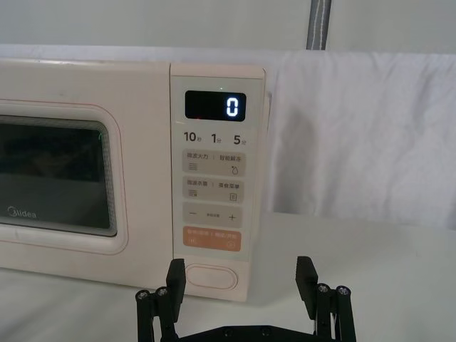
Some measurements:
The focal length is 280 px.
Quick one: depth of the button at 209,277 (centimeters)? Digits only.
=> 29.1
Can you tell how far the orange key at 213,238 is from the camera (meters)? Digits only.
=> 0.275
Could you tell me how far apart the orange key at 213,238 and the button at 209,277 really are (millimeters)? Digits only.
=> 47
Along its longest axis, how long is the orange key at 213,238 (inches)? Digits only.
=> 2.3
